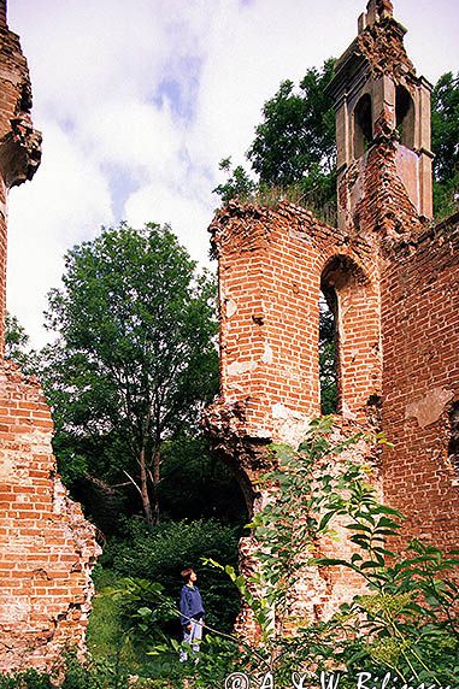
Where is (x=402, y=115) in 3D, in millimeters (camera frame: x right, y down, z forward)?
(3357, -4440, 11805)

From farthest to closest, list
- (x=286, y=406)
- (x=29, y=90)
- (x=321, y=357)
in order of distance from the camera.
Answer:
(x=321, y=357), (x=286, y=406), (x=29, y=90)

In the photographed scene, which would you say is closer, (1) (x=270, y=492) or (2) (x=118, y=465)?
(1) (x=270, y=492)

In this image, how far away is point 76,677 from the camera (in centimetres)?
556

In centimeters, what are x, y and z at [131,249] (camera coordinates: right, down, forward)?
(-351, -340, 2190)

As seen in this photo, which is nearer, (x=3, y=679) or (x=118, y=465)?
(x=3, y=679)

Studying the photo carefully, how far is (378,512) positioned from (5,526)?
417 centimetres

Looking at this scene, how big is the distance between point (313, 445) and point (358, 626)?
86 cm

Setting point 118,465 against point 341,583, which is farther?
point 118,465

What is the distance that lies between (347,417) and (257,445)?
5.92ft

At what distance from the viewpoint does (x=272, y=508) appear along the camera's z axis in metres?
2.85

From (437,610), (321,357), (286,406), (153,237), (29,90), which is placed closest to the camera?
(437,610)

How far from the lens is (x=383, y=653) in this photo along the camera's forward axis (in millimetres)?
2107

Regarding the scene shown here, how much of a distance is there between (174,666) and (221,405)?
517cm

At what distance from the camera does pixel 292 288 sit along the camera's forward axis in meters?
8.55

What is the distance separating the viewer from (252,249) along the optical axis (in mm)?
8386

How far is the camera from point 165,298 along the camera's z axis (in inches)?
855

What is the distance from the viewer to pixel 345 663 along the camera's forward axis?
2.40 m

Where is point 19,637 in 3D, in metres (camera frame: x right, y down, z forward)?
(-1.81, 2.53, 5.23)

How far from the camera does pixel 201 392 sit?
845 inches

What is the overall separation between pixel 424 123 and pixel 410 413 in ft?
20.3

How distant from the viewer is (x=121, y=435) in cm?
2114

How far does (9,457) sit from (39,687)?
2012 millimetres
